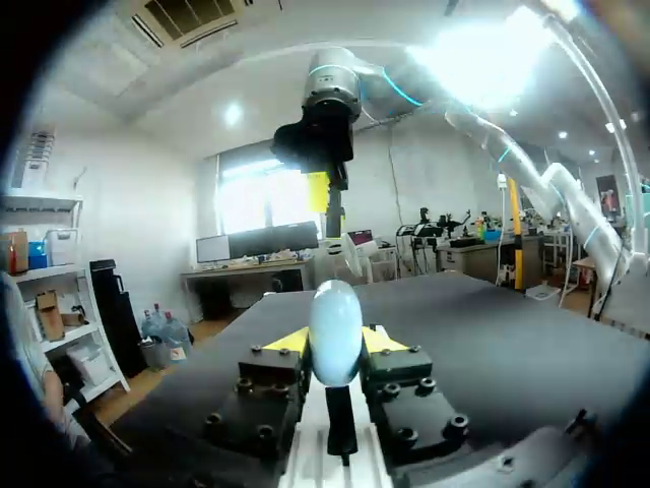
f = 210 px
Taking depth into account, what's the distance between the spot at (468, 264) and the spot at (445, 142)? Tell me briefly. The distance from the spot at (468, 264) to the spot at (445, 142) is 224.1 cm.
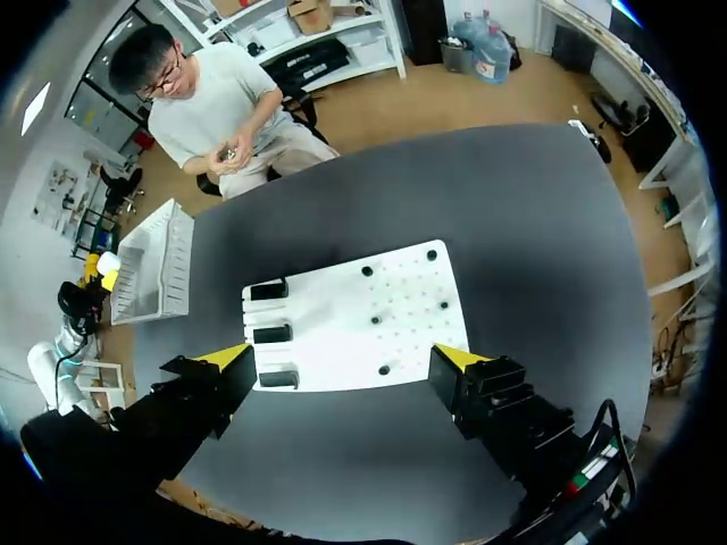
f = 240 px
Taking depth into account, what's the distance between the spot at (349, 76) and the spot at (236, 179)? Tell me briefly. The distance from the spot at (349, 76) to the spot at (236, 179) is 131.0 cm.
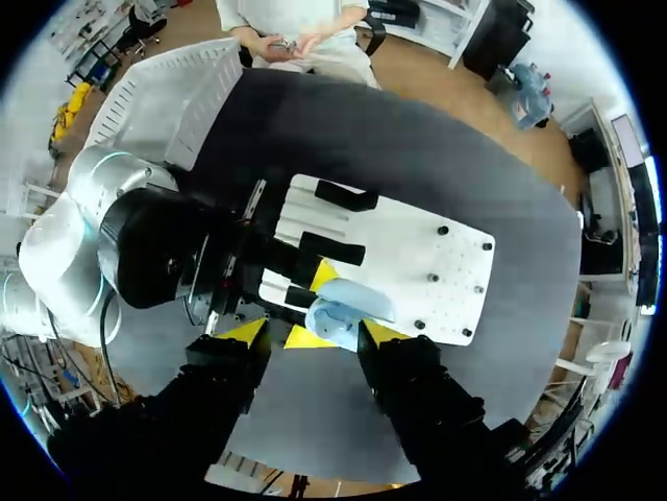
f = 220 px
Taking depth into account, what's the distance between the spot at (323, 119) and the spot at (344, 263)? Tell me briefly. The distance from the spot at (323, 119) to the spot at (344, 263) is 20.1 cm.
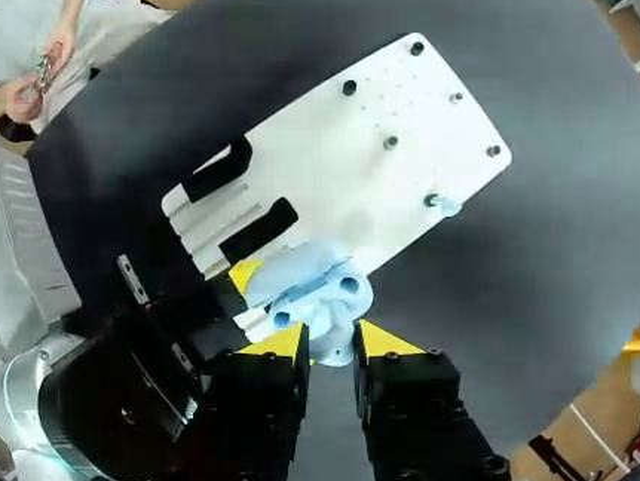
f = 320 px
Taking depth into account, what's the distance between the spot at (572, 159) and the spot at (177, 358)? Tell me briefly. The distance from the spot at (572, 159) to the spot at (177, 358) is 40.6 cm.
